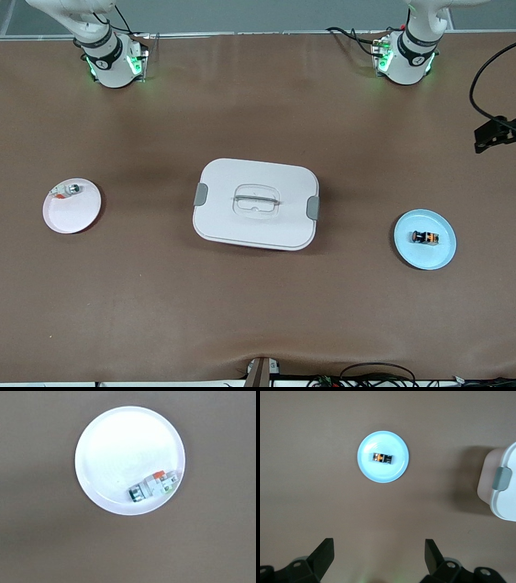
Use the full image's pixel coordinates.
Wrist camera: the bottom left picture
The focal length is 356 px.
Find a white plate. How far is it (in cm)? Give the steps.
Pixel: (111, 452)
Edges: (74, 460), (185, 460)
Span in pixels = 185 - 74 = 111 px
True span ≈ 18.5 cm
Depth = focal length × true span / span in pixels = 356 × 18.5 / 111 = 59.3 cm
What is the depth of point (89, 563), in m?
0.641
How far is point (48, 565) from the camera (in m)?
0.643
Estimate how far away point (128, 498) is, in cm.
61.5
